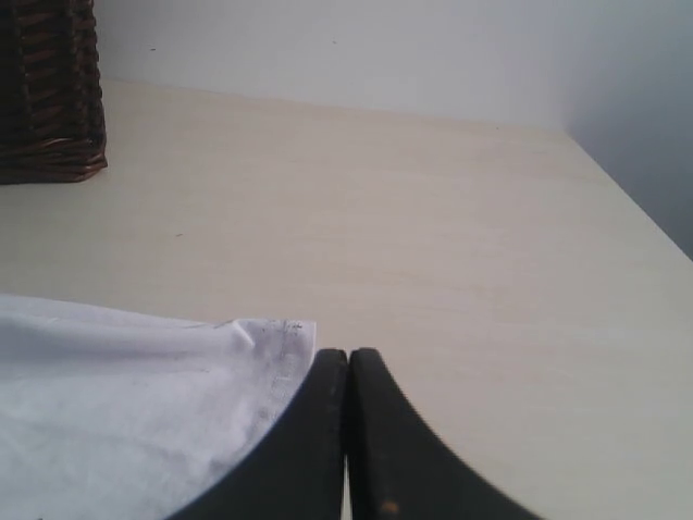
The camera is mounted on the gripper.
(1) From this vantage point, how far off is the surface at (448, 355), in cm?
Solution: approx. 38.7 cm
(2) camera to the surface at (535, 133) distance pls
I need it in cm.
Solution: approx. 76.3 cm
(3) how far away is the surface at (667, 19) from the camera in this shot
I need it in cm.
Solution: approx. 67.4 cm
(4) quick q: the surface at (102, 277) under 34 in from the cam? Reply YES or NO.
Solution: YES
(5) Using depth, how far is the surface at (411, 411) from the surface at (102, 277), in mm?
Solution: approx. 356 mm
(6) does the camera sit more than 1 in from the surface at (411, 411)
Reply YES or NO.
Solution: YES
